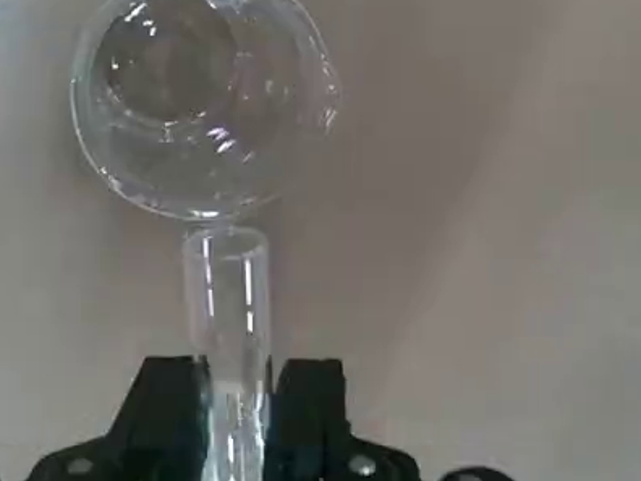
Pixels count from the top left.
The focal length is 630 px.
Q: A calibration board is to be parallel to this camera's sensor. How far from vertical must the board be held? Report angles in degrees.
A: approx. 60 deg
